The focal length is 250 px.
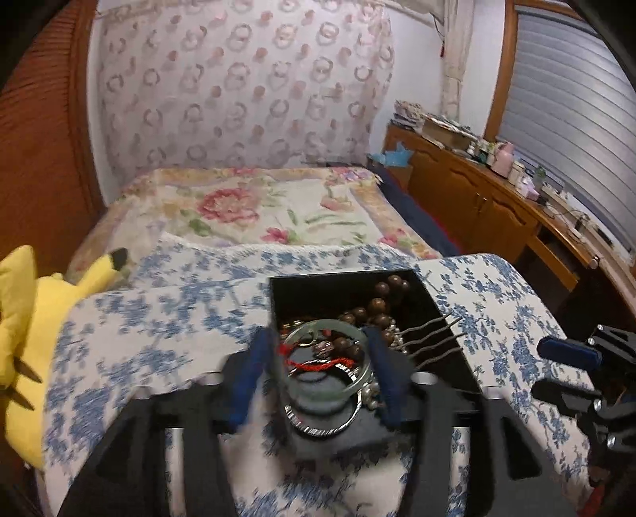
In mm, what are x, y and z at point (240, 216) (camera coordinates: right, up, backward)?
(-280, 197, -843)

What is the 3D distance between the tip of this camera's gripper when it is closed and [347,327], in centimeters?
6.7

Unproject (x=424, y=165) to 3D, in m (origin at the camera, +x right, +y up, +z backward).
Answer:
(0.782, 0.773, -1.554)

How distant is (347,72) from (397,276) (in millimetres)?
1959

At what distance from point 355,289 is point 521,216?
4.283 feet

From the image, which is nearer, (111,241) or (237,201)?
(111,241)

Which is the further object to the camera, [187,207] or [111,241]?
[187,207]

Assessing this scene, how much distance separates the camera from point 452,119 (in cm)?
149.6

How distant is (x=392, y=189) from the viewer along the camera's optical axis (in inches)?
45.92

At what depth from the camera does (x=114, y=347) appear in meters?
0.162

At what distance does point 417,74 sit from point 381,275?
2.345 meters

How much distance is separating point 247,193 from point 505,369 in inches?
40.76

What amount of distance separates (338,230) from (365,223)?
0.126 metres

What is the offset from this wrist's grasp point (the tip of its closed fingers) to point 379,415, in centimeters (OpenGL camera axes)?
(4.8, -7.7, -3.0)

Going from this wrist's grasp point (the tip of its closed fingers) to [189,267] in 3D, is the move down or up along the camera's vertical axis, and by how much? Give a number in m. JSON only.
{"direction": "up", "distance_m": 0.043}

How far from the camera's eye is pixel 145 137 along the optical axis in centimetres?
128.2

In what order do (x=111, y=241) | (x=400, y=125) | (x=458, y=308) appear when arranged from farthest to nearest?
1. (x=400, y=125)
2. (x=111, y=241)
3. (x=458, y=308)

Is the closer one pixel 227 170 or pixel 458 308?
pixel 458 308

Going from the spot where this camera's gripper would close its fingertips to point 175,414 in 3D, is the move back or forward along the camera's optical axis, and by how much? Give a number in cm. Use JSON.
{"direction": "back", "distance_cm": 7.3}

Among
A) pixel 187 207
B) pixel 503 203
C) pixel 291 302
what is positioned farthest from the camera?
pixel 503 203

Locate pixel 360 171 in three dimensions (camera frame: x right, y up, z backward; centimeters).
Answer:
(24.3, 56.2, -128.8)

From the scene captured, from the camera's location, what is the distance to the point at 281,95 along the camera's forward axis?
1456 mm

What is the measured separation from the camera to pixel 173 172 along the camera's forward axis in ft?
3.215

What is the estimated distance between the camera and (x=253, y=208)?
0.895m

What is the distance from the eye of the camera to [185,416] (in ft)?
0.182

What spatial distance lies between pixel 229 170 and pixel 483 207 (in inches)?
56.57

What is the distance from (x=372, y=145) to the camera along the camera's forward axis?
76.72 inches
